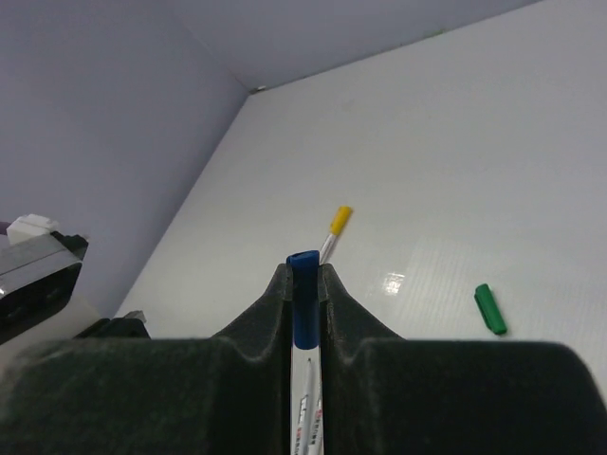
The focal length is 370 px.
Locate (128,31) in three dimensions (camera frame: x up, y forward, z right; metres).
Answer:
(0.405, 0.742, -0.365)

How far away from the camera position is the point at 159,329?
1.987 ft

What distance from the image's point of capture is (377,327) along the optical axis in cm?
8.4

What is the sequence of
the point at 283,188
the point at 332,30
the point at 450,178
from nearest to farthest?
the point at 450,178
the point at 283,188
the point at 332,30

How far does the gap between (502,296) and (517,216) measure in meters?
0.078

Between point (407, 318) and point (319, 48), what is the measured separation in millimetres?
588

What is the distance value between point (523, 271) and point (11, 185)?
773 mm

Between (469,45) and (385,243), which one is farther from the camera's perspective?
(469,45)

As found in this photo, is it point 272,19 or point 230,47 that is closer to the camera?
point 272,19

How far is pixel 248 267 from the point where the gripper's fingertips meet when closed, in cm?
40.5

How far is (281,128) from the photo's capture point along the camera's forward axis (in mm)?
713

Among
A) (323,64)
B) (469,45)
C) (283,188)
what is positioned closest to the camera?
(469,45)

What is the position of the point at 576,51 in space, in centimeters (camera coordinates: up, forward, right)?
(19.0, 38.7, 28.0)

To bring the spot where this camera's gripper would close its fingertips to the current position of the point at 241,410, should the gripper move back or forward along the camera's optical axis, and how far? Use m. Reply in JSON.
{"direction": "back", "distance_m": 0.110}

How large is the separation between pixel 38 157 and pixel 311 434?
0.662 metres

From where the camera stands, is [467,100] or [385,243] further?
[467,100]

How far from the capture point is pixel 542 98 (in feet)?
1.252

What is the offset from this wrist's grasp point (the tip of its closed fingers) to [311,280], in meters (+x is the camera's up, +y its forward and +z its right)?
(-0.001, -0.019, 0.002)

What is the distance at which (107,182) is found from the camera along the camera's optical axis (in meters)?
0.738

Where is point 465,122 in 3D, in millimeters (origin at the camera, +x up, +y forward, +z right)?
(128, 430, 181)

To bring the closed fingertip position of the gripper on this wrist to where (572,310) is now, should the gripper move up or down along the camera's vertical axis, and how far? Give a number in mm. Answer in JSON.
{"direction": "down", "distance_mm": 41}

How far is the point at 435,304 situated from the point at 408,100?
310 mm

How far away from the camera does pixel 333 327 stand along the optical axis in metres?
0.083

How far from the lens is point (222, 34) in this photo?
806 millimetres

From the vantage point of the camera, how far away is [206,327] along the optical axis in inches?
20.84

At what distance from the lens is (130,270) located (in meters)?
0.781

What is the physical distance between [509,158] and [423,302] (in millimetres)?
169
